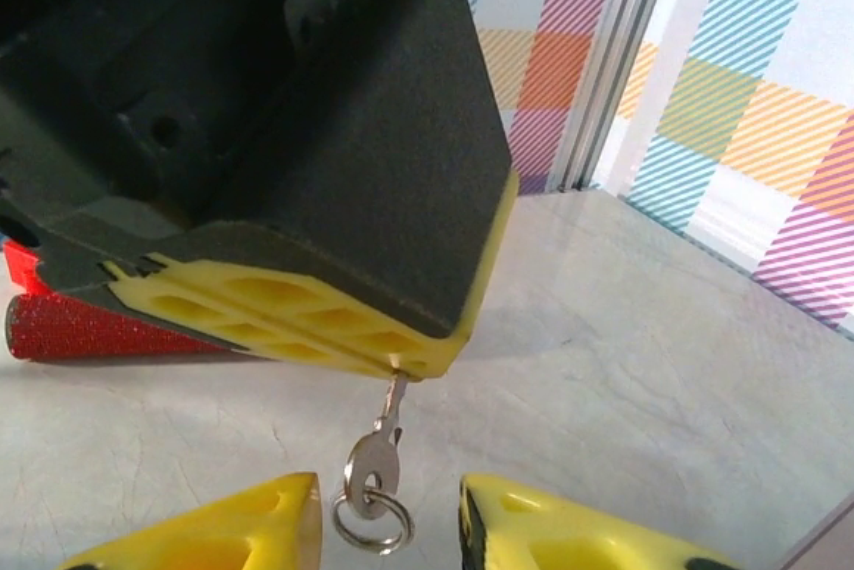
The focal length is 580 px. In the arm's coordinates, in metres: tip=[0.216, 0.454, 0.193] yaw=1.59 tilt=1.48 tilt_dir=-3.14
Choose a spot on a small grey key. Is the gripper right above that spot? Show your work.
Small grey key: at (386, 439)
Going straight down, the gripper lands at: (391, 503)
Gap right in the picture ≈ -0.001 m
Gap up in the picture ≈ 0.011 m
Picture right, in the arm's axes = (cos(yaw), sin(yaw)) = (cos(1.59), sin(1.59)) = (-0.019, 1.000)
Picture up, in the arm's axes = (-sin(yaw), cos(yaw)) = (-1.000, -0.019)
Move = gap right × picture right + gap up × picture up = -0.001 × (-0.019, 1.000) + 0.011 × (-1.000, -0.019) = (-0.011, -0.001) m
New position = tip + move = (0.216, 0.454) + (-0.011, -0.001) = (0.205, 0.453) m
Distance to move = √((-0.011)² + (-0.001)²) = 0.011 m
Lined up (within 0.02 m)? 0.011 < 0.02, so yes
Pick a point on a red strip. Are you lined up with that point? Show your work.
Red strip: at (94, 327)
Going straight down, the gripper lands at: (391, 503)
Gap right in the picture ≈ -0.152 m
Gap up in the picture ≈ 0.216 m
Picture right, in the arm's axes = (cos(yaw), sin(yaw)) = (cos(1.59), sin(1.59)) = (-0.019, 1.000)
Picture up, in the arm's axes = (-sin(yaw), cos(yaw)) = (-1.000, -0.019)
Move = gap right × picture right + gap up × picture up = -0.152 × (-0.019, 1.000) + 0.216 × (-1.000, -0.019) = (-0.213, -0.156) m
New position = tip + move = (0.216, 0.454) + (-0.213, -0.156) = (0.003, 0.298) m
Distance to move = √((-0.213)² + (-0.156)²) = 0.264 m
Lined up (within 0.02 m)? 0.264 ≥ 0.02, so no
